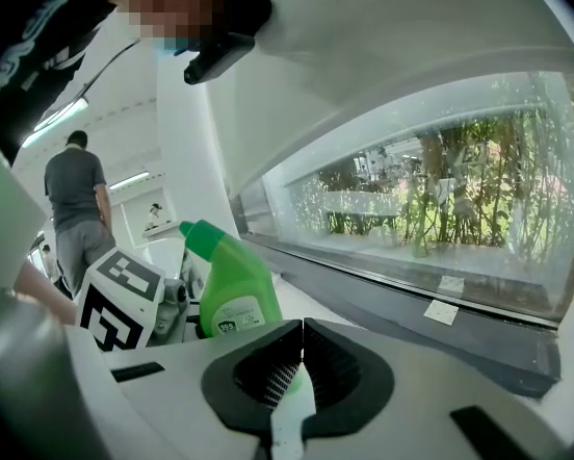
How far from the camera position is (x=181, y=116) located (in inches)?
19.56

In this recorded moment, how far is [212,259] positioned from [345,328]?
0.378 feet

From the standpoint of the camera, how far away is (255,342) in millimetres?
67

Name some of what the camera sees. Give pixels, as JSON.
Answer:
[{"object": "grey shirt", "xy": [76, 207]}, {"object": "long window", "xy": [436, 192]}]

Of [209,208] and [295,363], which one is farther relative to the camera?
[209,208]

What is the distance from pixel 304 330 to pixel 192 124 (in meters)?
0.758

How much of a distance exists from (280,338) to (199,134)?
0.729m

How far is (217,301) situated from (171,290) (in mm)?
63

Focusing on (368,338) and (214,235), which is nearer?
(368,338)

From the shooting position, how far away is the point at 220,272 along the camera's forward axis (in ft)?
0.420

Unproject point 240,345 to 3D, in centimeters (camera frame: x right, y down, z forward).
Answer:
(-2.3, 5.5, 6.4)

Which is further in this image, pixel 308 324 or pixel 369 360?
pixel 308 324

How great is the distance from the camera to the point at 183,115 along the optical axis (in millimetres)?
499

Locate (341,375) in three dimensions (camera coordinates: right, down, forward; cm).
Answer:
(2.5, 6.9, 5.5)

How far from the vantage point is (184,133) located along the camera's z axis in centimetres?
51.7

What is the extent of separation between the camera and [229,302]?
12.6 cm

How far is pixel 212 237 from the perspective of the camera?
12.7 cm

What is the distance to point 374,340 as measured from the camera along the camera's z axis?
6.2 cm
